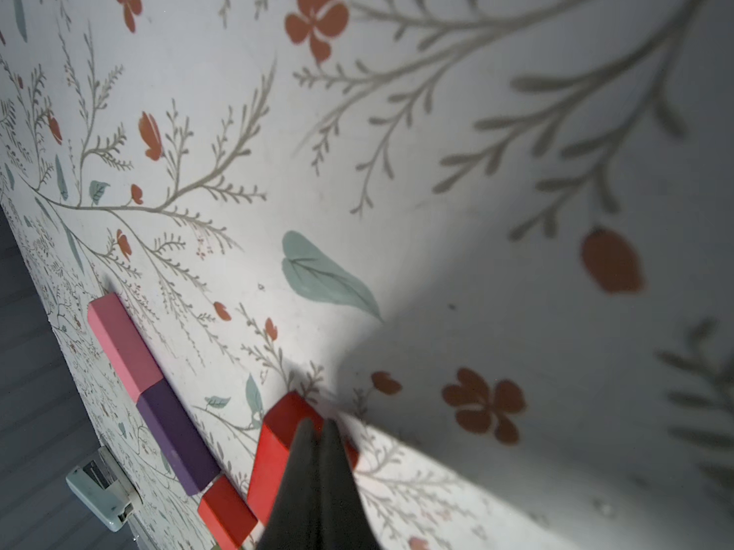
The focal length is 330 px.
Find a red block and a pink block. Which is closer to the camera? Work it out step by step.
Red block: at (282, 419), depth ≈ 10.7 cm
Pink block: at (107, 317), depth ≈ 19.9 cm
Comparison: 10.7 < 19.9
Closer to the camera: red block
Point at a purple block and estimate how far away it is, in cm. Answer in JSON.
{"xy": [173, 430], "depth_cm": 18.8}
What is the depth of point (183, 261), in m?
0.14
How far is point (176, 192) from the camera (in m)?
0.12
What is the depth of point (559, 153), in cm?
4.8
